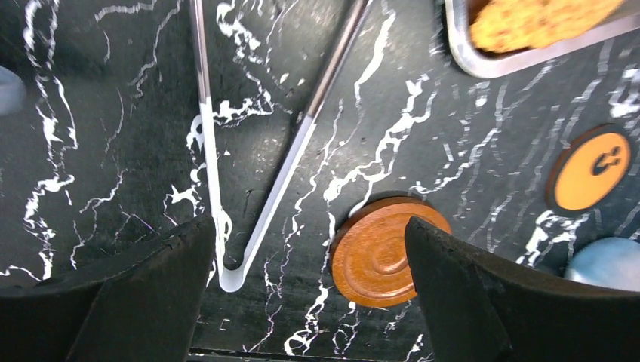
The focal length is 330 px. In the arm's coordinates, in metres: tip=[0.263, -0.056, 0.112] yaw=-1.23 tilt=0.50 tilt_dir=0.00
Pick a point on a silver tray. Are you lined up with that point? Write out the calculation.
Silver tray: pixel (485, 65)
Going straight down, the gripper lands at: (286, 157)
Gap right in the image ≈ 0.139 m
Gap up in the image ≈ 0.062 m
Image right, in the arm's axes = (cos(yaw), sin(yaw)) = (cos(-1.23), sin(-1.23)) = (0.334, -0.942)
Image up, in the arm's axes = (-sin(yaw), cos(yaw)) = (0.942, 0.334)
Move = gap right * image right + gap up * image up = 0.139 * (0.334, -0.942) + 0.062 * (0.942, 0.334) = (0.105, -0.110) m
Target = tip + move = (0.263, -0.056) + (0.105, -0.110) = (0.368, -0.166) m
Distance to move = sqrt(0.105^2 + (-0.110)^2) = 0.152 m
Lined up (within 0.02 m)? 0.152 >= 0.02, so no
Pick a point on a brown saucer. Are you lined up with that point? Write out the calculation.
Brown saucer: pixel (370, 267)
Going straight down, the gripper lands at: (286, 157)
Gap right in the image ≈ 0.070 m
Gap up in the image ≈ -0.103 m
Image right, in the arm's axes = (cos(yaw), sin(yaw)) = (cos(-1.23), sin(-1.23)) = (0.334, -0.942)
Image up, in the arm's axes = (-sin(yaw), cos(yaw)) = (0.942, 0.334)
Move = gap right * image right + gap up * image up = 0.070 * (0.334, -0.942) + (-0.103) * (0.942, 0.334) = (-0.074, -0.100) m
Target = tip + move = (0.263, -0.056) + (-0.074, -0.100) = (0.189, -0.156) m
Distance to move = sqrt((-0.074)^2 + (-0.100)^2) = 0.124 m
Lined up (within 0.02 m)? 0.124 >= 0.02, so no
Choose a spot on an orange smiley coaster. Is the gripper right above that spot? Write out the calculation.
Orange smiley coaster: pixel (592, 166)
Going straight down, the gripper lands at: (286, 157)
Gap right in the image ≈ 0.274 m
Gap up in the image ≈ -0.024 m
Image right, in the arm's axes = (cos(yaw), sin(yaw)) = (cos(-1.23), sin(-1.23)) = (0.334, -0.942)
Image up, in the arm's axes = (-sin(yaw), cos(yaw)) = (0.942, 0.334)
Move = gap right * image right + gap up * image up = 0.274 * (0.334, -0.942) + (-0.024) * (0.942, 0.334) = (0.069, -0.266) m
Target = tip + move = (0.263, -0.056) + (0.069, -0.266) = (0.332, -0.322) m
Distance to move = sqrt(0.069^2 + (-0.266)^2) = 0.275 m
Lined up (within 0.02 m)? 0.275 >= 0.02, so no
